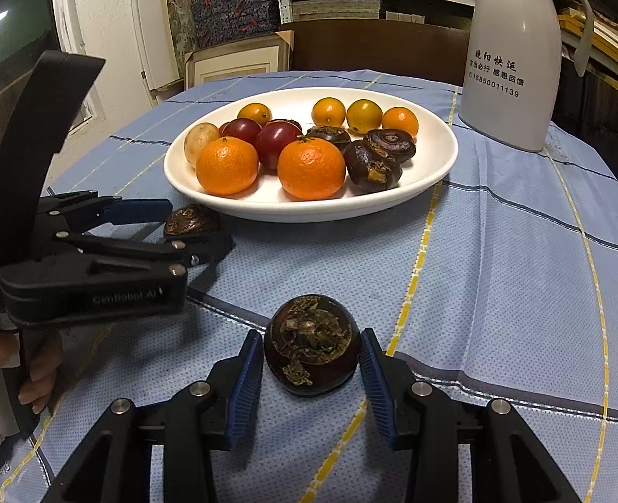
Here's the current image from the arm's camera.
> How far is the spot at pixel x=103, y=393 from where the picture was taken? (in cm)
Roughly 11.0 cm.
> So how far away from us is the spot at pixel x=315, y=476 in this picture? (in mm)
84 mm, roughly.
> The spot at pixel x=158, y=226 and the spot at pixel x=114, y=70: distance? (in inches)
The distance is about 54.2 in.
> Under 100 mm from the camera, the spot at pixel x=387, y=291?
Nope.
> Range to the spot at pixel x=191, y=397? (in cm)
I'd estimate 6.8 cm.
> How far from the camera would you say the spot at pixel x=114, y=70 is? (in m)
Depth: 0.871 m.
